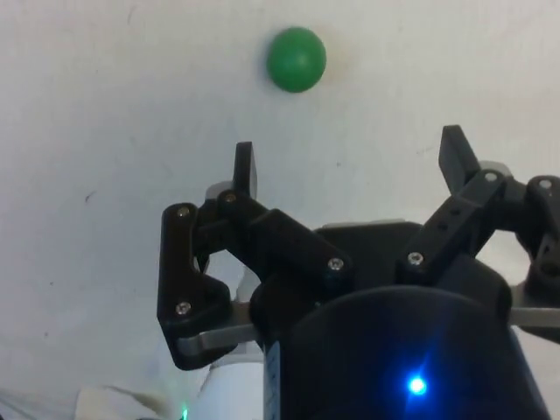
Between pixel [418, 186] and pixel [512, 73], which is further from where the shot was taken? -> pixel [418, 186]
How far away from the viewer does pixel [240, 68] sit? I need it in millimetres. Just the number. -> 411
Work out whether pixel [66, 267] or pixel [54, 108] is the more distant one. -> pixel [66, 267]
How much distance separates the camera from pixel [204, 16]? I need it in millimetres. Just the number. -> 387
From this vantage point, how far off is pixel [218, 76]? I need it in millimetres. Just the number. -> 415
